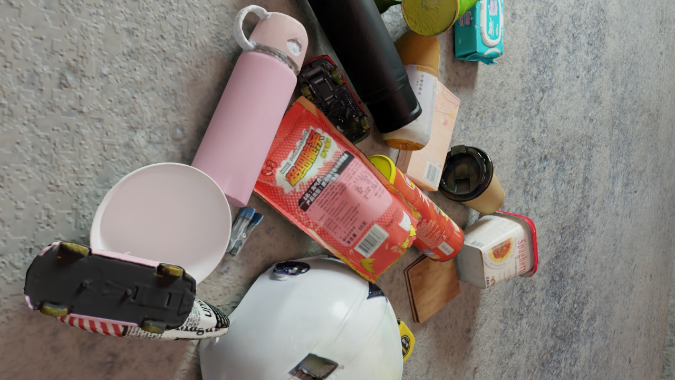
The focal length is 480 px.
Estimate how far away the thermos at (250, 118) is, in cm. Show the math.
Edges: (285, 15), (229, 203)
Actual size across the line of sight ≈ 20.0 cm
Apparent size = √((285 - 229)² + (203 - 15)²) = 196 px
Distance from the camera = focal length × actual size / apparent size = 480 × 20.0 / 196 = 49.0 cm
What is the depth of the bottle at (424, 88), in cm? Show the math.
Edges: (421, 35), (404, 150)
Actual size across the line of sight ≈ 16.2 cm
Apparent size = √((421 - 404)² + (150 - 35)²) = 116 px
Distance from the camera = focal length × actual size / apparent size = 480 × 16.2 / 116 = 67.0 cm
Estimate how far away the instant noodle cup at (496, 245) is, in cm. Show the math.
Edges: (454, 258), (537, 258)
Actual size across the line of sight ≈ 14.4 cm
Apparent size = 537 - 454 = 83 px
Distance from the camera = focal length × actual size / apparent size = 480 × 14.4 / 83 = 83.3 cm
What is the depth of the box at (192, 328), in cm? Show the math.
Edges: (76, 327), (226, 315)
Actual size across the line of sight ≈ 13.7 cm
Apparent size = √((226 - 76)² + (327 - 315)²) = 150 px
Distance from the camera = focal length × actual size / apparent size = 480 × 13.7 / 150 = 43.8 cm
